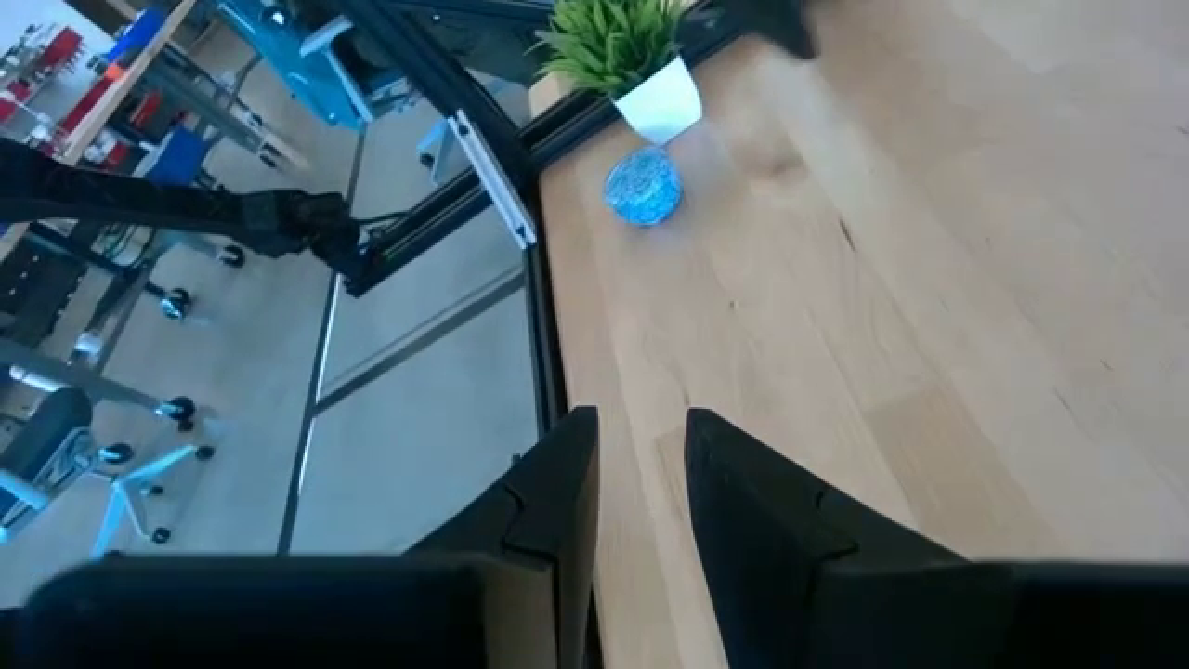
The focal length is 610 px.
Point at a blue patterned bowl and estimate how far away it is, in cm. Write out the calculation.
Pixel: (641, 188)
Endpoints: (619, 213), (670, 162)
Apparent span = √((670 − 619)² + (213 − 162)²) = 72 px
True span ≈ 5.8 cm
Depth = focal length × true span / apparent span = 610 × 5.8 / 72 = 49.1 cm
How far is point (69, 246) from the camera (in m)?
3.352
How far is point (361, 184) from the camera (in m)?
3.352
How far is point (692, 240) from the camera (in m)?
0.482
